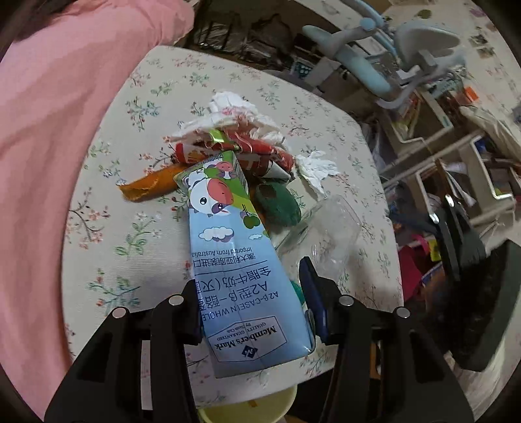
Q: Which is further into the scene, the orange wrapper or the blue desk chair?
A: the blue desk chair
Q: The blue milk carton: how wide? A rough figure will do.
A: 4 centimeters
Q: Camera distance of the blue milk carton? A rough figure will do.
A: 10 centimeters
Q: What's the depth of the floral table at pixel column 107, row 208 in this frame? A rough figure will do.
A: 12 centimeters
